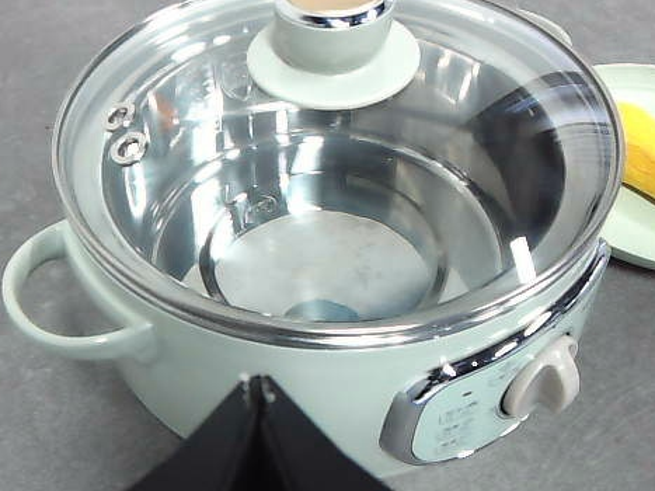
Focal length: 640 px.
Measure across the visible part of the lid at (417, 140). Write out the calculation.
Physical size ≈ 22.8 cm
Opposite edges: (74, 226), (603, 94)
Apparent size = √((603 - 74)² + (226 - 94)²) = 545 px
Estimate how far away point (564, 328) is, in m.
0.238
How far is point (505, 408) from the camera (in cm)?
24.9
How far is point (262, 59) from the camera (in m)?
0.261
